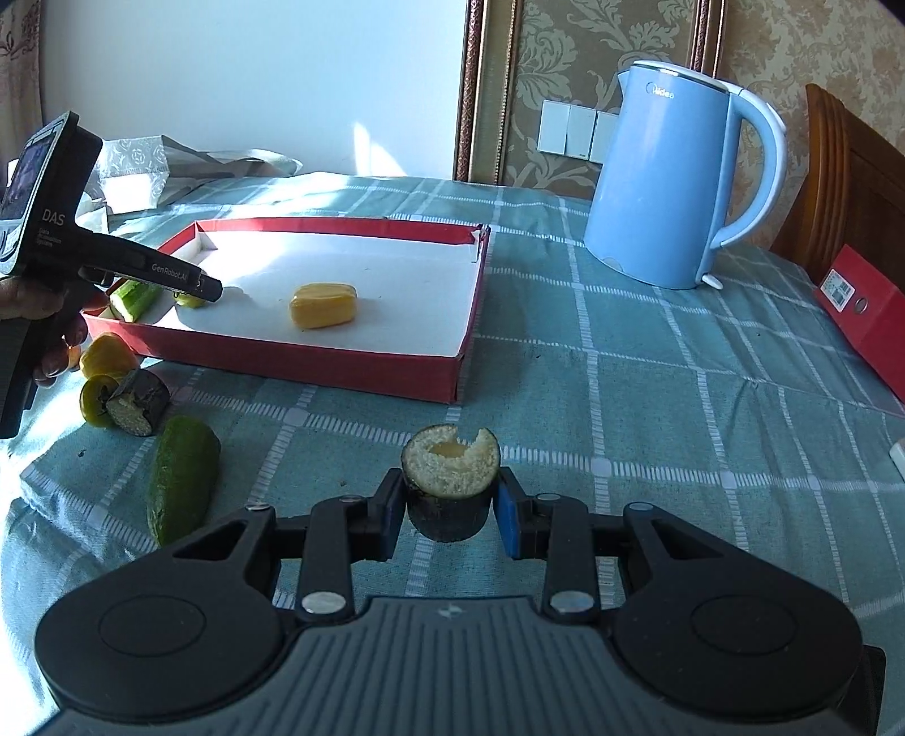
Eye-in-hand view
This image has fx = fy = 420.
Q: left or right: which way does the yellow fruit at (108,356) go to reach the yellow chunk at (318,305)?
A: Right
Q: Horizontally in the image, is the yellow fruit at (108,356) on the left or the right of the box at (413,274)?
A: Left
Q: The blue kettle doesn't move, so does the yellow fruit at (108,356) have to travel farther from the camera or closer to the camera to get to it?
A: Farther
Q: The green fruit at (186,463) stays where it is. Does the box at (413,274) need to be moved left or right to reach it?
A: Left
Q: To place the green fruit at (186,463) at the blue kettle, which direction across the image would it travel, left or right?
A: Right
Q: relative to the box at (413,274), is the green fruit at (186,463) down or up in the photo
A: Down
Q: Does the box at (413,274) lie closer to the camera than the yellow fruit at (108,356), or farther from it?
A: Farther
